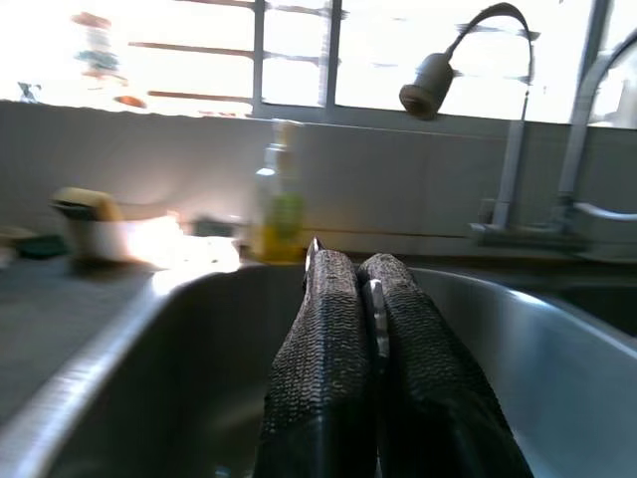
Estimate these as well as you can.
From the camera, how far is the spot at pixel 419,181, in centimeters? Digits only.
59.9
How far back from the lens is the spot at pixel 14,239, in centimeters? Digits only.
52.9
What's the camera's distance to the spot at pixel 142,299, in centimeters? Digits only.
39.3
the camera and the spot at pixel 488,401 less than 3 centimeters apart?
Nope.
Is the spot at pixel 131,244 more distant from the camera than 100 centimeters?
Nope.
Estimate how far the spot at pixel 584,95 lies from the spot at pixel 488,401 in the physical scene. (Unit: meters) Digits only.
0.607
